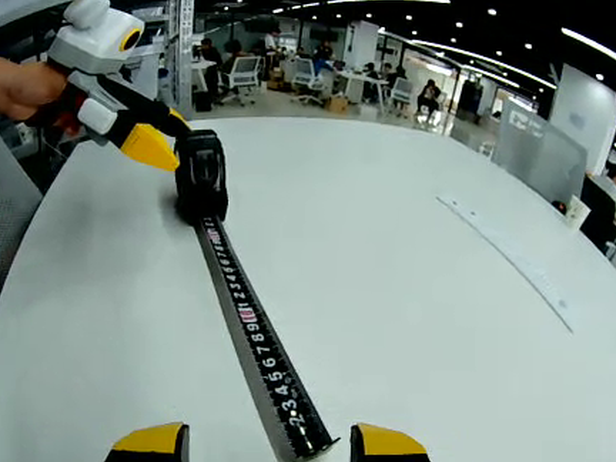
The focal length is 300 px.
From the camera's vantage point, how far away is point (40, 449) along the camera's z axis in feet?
0.28

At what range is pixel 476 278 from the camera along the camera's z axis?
0.28 metres

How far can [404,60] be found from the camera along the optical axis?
5.09 metres

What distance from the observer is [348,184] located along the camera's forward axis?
408 millimetres

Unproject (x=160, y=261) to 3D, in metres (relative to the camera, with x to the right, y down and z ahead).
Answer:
(-0.126, 0.024, 0.236)

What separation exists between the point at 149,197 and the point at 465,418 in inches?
15.02

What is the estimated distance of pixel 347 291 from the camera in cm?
23.9

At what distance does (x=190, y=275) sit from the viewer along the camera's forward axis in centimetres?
22.8

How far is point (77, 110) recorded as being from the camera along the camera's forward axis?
0.573 ft

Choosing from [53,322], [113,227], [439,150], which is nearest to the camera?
[53,322]

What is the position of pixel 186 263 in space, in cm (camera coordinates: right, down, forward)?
(-10.2, 2.5, 23.9)

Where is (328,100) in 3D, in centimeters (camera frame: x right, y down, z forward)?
(36.6, -206.7, 445.9)

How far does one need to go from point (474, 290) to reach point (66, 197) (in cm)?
51.2

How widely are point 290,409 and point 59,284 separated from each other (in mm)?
221

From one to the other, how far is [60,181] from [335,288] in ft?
1.46

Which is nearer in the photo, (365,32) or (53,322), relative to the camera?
(53,322)

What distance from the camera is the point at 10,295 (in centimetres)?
16.9

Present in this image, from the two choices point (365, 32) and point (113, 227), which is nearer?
point (113, 227)

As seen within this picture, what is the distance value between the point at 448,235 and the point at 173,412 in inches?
13.30

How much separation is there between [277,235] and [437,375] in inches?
7.37

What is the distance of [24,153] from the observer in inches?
31.20

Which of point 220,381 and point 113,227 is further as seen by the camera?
point 113,227

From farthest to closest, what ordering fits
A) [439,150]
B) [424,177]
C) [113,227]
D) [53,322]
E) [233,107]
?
[233,107] → [439,150] → [424,177] → [113,227] → [53,322]
